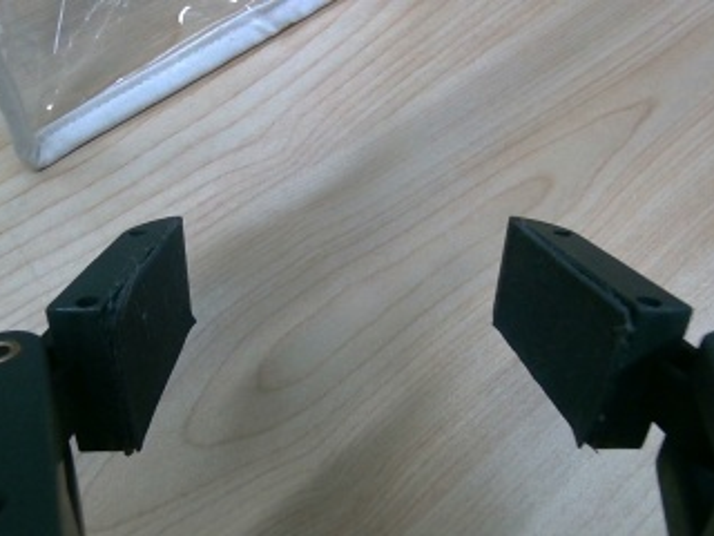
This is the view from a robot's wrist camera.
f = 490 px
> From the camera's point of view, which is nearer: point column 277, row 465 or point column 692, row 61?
It's point column 277, row 465.
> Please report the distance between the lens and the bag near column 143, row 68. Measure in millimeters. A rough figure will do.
The camera is 158 mm from the bag near column 143, row 68.
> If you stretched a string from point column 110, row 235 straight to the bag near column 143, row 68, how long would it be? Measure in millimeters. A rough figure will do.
63 mm or so.
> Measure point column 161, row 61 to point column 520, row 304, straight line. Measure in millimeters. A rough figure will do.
~138 mm
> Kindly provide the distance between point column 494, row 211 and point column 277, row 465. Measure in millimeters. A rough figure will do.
About 93 mm apart.
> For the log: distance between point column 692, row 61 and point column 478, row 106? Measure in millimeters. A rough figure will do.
My estimate is 79 mm.
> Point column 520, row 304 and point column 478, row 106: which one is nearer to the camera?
Point column 520, row 304, it seems.
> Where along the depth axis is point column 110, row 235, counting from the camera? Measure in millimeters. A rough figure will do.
135 mm or so.
